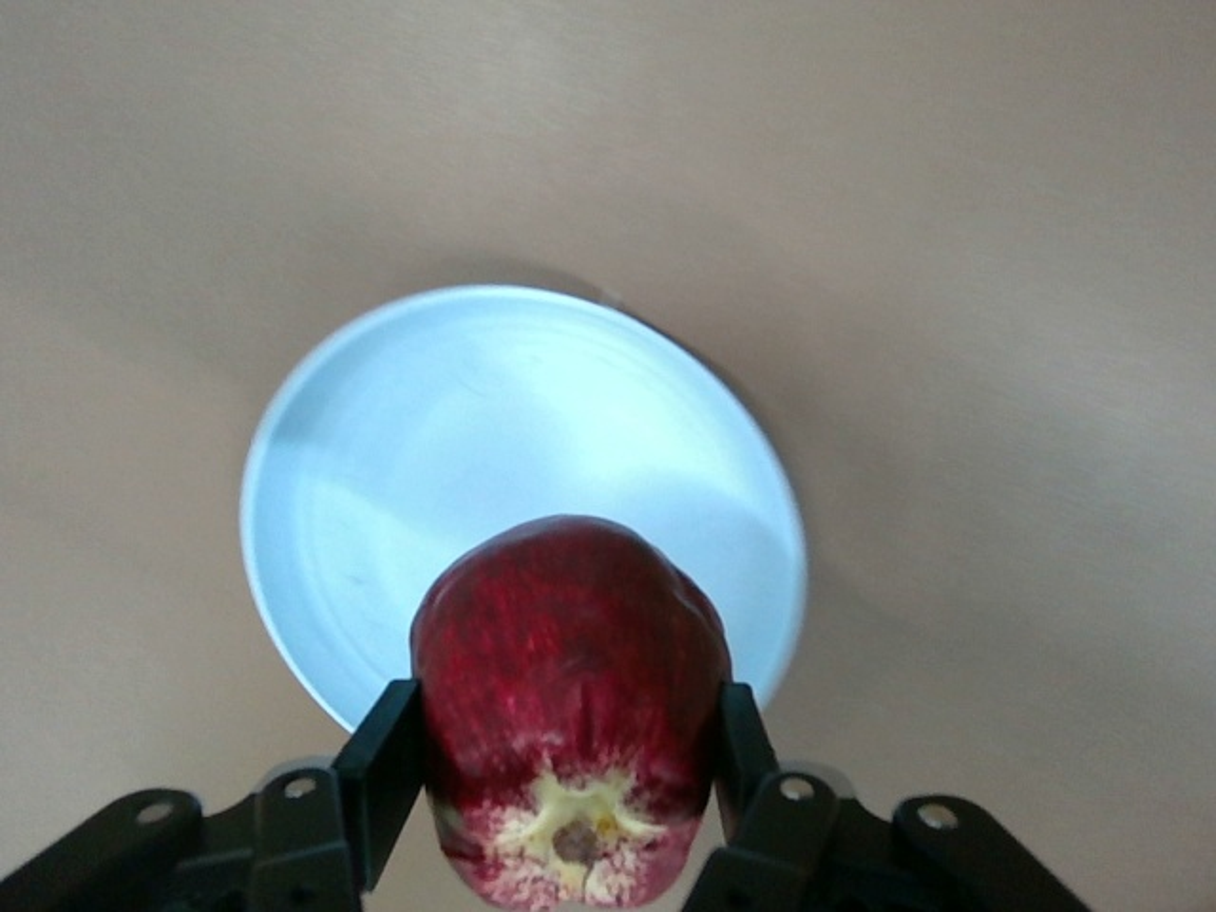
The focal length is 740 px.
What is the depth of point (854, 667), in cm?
28.9
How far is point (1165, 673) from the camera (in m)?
0.275
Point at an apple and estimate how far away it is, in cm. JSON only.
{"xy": [572, 660], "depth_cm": 13.2}
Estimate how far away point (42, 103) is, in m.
0.252
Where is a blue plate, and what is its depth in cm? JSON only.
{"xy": [466, 413], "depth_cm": 26.5}
